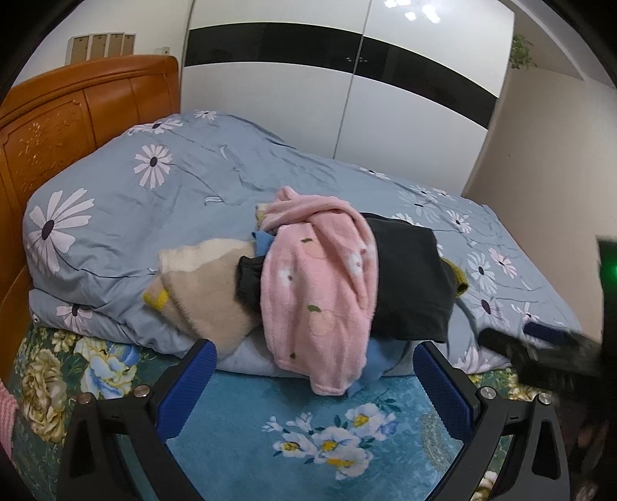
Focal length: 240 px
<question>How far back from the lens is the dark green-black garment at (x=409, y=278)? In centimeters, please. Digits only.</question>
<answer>36.4</answer>
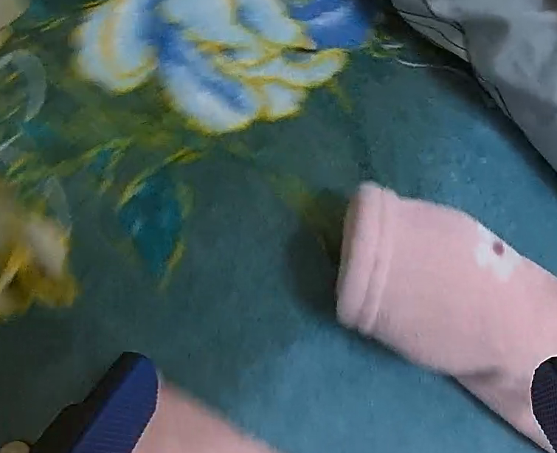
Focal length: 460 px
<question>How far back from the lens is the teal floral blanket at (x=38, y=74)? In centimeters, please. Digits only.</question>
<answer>23.3</answer>
